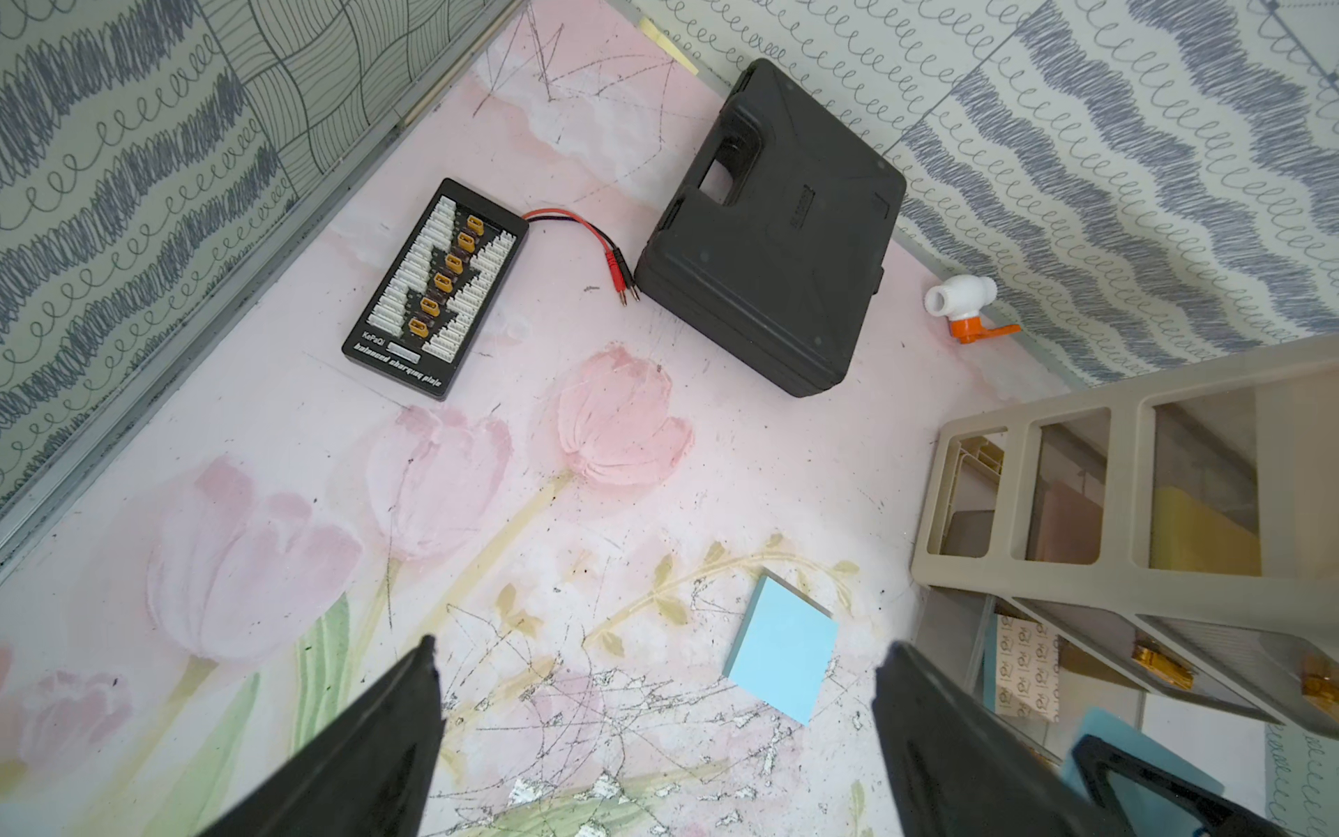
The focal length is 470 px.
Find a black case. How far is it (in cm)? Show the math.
Position in the image: (760, 266)
Opposite edges: (685, 175), (878, 282)
Apparent size = √((878 - 685)² + (282 - 175)²) = 221 px
True size ≈ 18.7 cm
Distance from the camera = focal length × true size / apparent size = 470 × 18.7 / 221 = 39.8 cm
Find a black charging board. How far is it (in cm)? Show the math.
Position in the image: (415, 329)
Opposite edges: (391, 376), (484, 197)
Apparent size = √((484 - 391)² + (376 - 197)²) = 202 px
True size ≈ 14.1 cm
Distance from the camera = focal length × true size / apparent size = 470 × 14.1 / 202 = 32.8 cm
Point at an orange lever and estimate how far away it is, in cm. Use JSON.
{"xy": [964, 329], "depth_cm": 50.5}
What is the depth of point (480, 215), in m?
0.349
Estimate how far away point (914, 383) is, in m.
0.488
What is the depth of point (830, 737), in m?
0.375
